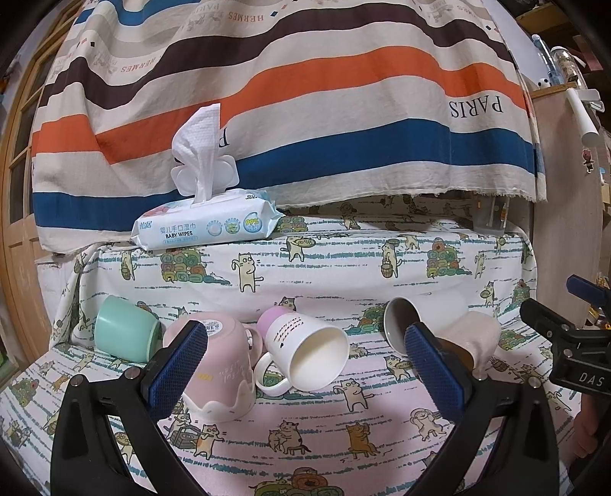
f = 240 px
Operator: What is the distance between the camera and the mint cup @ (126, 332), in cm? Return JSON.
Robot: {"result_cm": 24.4}
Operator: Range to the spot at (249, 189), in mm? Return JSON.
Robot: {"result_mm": 371}
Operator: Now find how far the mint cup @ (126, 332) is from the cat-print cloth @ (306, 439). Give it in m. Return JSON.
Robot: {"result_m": 0.267}
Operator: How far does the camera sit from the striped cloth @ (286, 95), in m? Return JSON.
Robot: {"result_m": 0.306}
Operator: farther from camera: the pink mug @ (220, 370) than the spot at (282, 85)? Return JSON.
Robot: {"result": false}
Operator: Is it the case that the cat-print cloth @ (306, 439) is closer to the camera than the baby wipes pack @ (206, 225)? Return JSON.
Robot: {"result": true}
